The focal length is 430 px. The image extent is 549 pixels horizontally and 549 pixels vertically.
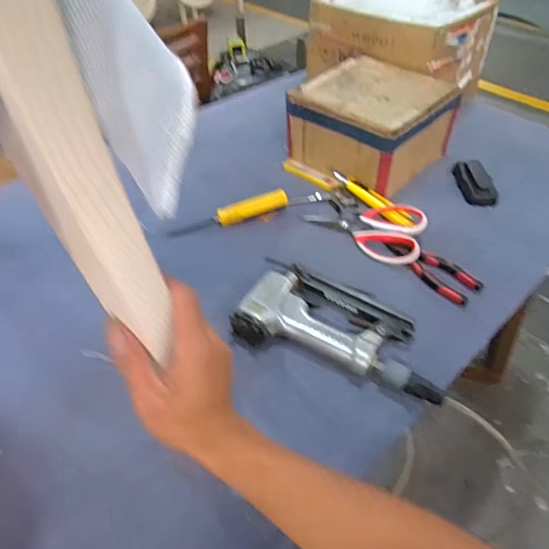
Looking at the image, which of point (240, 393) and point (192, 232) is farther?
point (192, 232)

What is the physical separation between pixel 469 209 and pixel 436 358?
291mm

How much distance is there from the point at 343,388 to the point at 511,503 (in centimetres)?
87.2

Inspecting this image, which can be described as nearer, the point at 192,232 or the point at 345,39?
the point at 192,232

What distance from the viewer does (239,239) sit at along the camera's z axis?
0.673 metres

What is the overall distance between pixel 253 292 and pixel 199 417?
0.802 ft

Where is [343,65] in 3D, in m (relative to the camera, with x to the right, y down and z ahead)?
(0.129, -0.391, 0.804)

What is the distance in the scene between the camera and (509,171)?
39.54 inches

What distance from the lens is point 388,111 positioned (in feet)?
2.254

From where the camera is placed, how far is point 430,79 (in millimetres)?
784

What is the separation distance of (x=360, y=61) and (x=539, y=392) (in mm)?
1123

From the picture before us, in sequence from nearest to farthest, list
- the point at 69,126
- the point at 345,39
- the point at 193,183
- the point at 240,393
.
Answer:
the point at 69,126, the point at 240,393, the point at 193,183, the point at 345,39

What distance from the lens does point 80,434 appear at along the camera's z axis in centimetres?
45.9

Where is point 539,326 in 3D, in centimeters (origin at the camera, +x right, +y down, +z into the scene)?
(99.0, 19.3, 160.6)

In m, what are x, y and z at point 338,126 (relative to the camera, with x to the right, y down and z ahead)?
(0.105, -0.243, 0.702)

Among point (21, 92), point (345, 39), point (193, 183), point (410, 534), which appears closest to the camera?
point (21, 92)

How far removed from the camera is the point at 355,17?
811mm

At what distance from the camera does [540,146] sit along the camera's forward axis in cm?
94.7

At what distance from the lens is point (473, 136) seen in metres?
1.121

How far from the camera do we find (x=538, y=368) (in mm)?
1336

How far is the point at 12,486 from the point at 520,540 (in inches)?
44.51

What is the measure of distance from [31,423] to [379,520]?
0.376 m

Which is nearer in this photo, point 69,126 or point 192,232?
point 69,126
